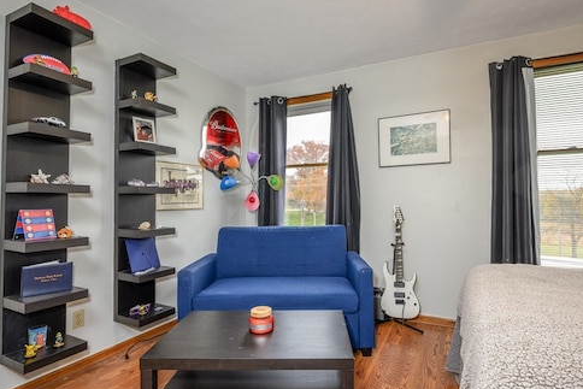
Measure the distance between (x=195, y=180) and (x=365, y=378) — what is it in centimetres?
219

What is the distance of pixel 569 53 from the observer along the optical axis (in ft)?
7.80

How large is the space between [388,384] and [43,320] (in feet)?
6.57

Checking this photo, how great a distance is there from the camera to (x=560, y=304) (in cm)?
118

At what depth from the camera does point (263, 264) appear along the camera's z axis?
2653 mm

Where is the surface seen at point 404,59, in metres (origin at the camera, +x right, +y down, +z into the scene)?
(1.05, -1.25, 2.99)

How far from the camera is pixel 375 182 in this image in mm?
3125

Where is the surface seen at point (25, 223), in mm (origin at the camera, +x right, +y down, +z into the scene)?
(-1379, 152, 1766)

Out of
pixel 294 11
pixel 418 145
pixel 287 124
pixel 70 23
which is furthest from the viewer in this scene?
pixel 287 124

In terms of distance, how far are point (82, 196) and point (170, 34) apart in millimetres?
1398

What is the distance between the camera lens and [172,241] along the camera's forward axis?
2882 mm

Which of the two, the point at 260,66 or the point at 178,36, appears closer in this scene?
the point at 178,36

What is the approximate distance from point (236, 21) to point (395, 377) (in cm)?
259

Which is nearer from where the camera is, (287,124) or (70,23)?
(70,23)

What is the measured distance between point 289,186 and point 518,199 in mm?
2095

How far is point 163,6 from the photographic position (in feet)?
7.32

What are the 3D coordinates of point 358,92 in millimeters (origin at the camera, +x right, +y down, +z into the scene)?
(670, -1014, 3215)

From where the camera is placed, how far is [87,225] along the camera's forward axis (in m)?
2.21

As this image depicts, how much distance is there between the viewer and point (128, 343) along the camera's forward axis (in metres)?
2.45

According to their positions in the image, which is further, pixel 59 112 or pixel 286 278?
pixel 286 278

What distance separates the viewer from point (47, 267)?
5.95 feet

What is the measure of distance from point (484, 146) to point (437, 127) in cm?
41

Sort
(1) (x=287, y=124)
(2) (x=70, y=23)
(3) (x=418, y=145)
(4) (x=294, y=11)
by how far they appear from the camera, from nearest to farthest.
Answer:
(2) (x=70, y=23), (4) (x=294, y=11), (3) (x=418, y=145), (1) (x=287, y=124)
